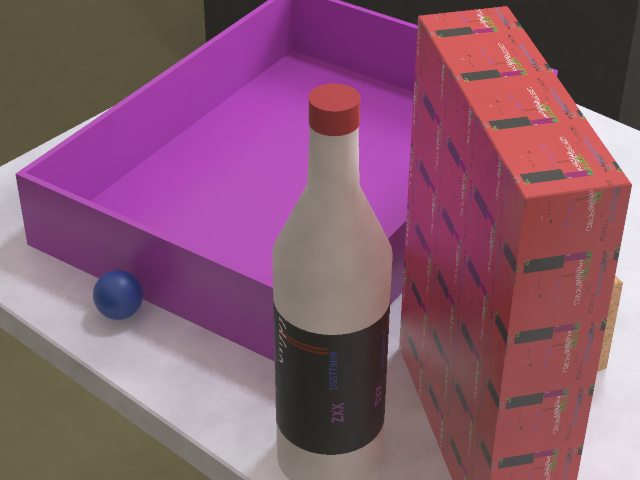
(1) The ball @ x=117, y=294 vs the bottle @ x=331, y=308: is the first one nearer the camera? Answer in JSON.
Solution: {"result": false}
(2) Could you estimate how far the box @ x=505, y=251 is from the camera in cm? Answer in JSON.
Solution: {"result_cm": 74.5}
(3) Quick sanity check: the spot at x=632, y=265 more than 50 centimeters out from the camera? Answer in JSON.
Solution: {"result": true}
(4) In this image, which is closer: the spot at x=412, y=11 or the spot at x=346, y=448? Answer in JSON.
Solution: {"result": "spot at x=346, y=448"}
